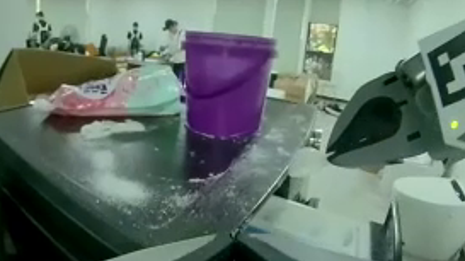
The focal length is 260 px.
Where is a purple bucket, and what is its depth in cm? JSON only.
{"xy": [225, 67], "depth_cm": 37.8}
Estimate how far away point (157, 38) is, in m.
5.17
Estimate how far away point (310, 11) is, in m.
4.80
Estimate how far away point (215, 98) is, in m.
0.40
